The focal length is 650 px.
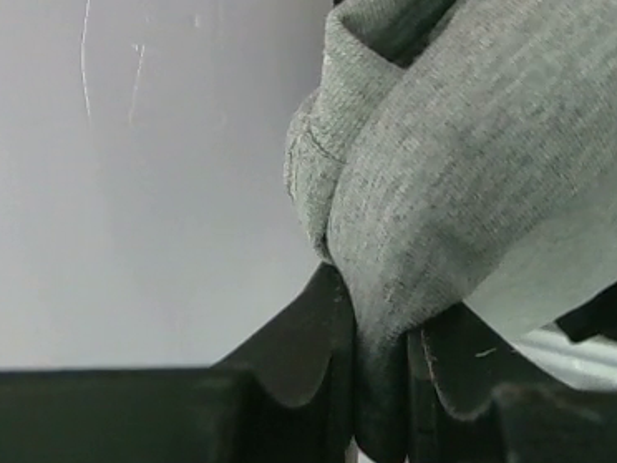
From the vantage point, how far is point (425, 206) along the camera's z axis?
8.8 centimetres

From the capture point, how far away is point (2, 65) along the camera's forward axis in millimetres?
298

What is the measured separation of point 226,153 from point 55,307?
121 millimetres

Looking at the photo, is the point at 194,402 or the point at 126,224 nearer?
the point at 194,402

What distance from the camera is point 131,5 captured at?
33.2 centimetres

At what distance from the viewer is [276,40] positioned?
0.39 m

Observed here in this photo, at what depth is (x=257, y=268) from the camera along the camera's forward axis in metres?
0.40

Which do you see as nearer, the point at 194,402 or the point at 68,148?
the point at 194,402

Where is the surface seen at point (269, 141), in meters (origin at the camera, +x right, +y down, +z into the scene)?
(-0.023, -0.055, 0.398)

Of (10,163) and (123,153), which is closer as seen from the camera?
(10,163)

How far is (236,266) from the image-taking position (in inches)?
15.51

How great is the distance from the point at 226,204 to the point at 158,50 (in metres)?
0.09

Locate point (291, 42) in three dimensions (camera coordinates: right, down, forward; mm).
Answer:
(-11, -118, 400)

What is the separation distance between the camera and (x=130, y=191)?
0.34 m

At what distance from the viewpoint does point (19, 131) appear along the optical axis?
0.31 metres

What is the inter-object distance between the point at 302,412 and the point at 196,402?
0.037 ft

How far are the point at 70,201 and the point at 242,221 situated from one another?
10.2 centimetres

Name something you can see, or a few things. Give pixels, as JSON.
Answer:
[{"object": "grey t-shirt", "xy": [586, 103]}]
